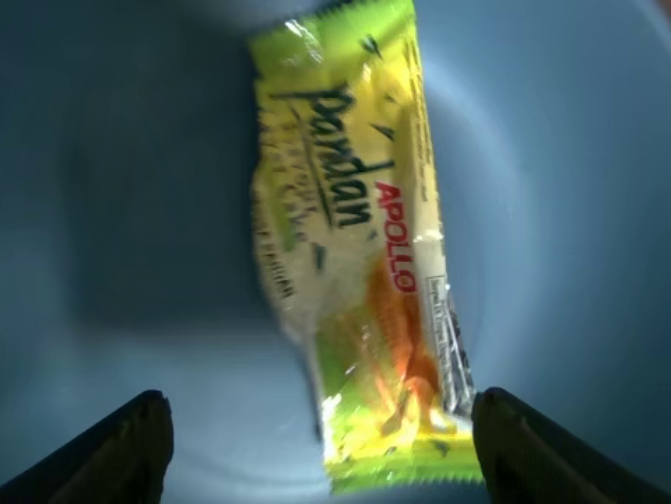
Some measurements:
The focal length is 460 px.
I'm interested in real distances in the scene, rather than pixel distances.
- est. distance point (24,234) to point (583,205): 15cm.
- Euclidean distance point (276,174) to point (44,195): 6cm.
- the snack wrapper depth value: 12cm.
